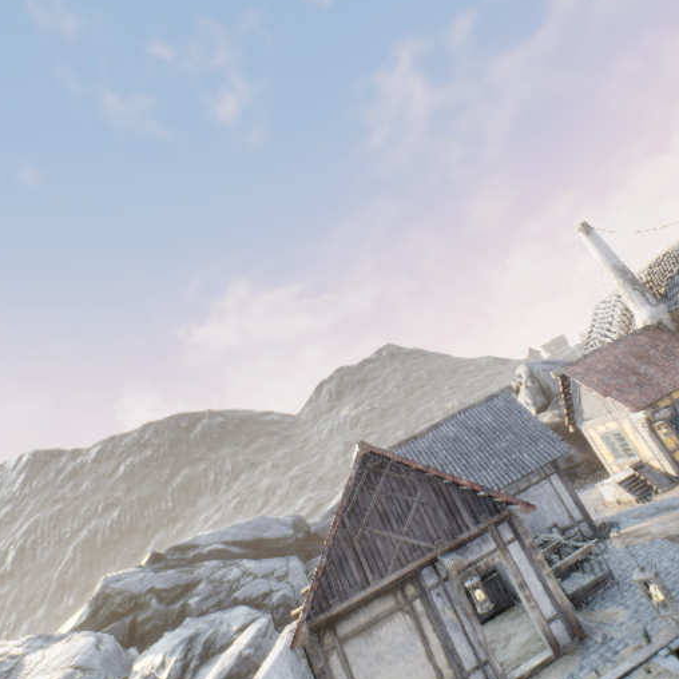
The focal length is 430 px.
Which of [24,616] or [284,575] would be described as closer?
[284,575]

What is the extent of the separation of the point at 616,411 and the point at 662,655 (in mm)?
11865

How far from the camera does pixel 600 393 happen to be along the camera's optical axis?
710 inches

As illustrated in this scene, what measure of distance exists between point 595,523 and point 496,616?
6.34m

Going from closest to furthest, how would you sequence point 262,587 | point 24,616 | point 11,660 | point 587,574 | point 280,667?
1. point 280,667
2. point 587,574
3. point 11,660
4. point 262,587
5. point 24,616

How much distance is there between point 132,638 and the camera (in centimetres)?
2395

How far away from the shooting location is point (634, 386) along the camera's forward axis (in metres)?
18.0

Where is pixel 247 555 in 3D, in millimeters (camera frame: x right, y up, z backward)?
(-5623, -13401, -27966)

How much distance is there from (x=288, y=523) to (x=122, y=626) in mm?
10886

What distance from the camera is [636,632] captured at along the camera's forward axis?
30.2 ft

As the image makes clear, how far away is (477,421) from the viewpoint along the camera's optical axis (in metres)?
18.0

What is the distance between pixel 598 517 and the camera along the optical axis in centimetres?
1728

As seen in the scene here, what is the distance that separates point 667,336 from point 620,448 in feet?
20.0

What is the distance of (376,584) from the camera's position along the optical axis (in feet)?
33.3

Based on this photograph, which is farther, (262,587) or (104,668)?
(262,587)

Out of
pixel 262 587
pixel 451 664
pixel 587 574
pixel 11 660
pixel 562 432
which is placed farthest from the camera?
pixel 562 432

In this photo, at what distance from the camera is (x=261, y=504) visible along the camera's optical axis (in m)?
75.4

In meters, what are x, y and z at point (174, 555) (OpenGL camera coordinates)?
(-10.15, -13.32, -28.03)

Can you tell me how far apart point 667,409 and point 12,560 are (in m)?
104

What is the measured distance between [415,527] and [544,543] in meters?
7.59

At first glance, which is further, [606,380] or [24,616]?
[24,616]

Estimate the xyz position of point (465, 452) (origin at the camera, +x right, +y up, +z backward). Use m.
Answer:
(5.03, -4.42, -16.97)

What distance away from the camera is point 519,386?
94.4 ft
